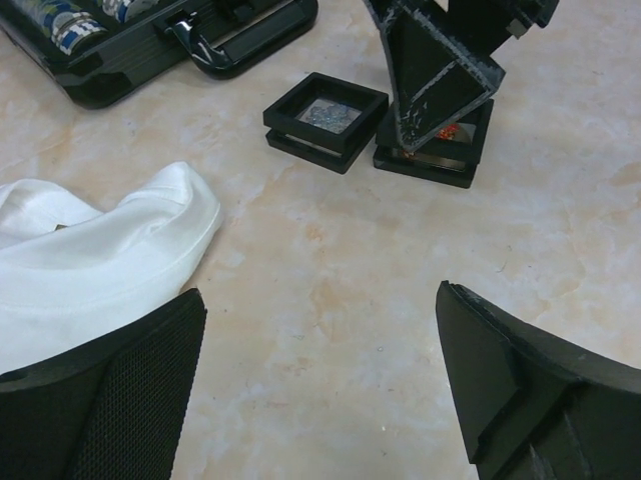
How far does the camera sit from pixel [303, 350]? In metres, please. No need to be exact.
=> 0.24 m
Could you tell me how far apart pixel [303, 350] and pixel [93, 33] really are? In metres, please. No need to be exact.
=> 0.30 m
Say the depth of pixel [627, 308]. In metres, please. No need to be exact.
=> 0.24 m
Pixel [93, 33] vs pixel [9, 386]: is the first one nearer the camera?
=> no
